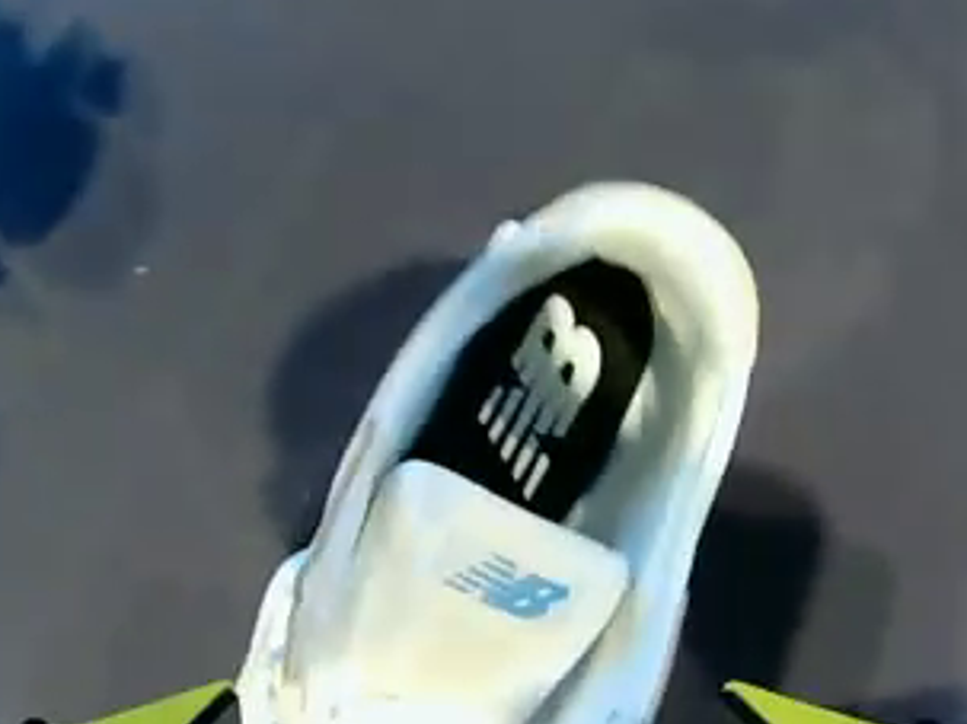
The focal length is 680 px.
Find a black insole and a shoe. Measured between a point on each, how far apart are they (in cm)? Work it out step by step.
Black insole: pixel (528, 416), depth: about 20.8 cm
Shoe: pixel (464, 645), depth: about 15.3 cm
Gap in the image plane: about 5.8 cm
Depth gap = 20.8 - 15.3 = 5.5 cm
Straight-line distance = sqrt(gap in the image plane^2 + depth gap^2) = sqrt(5.8^2 + 5.5^2) = 8.0 cm
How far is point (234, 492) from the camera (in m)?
0.25
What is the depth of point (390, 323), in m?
0.25
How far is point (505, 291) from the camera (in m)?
0.16
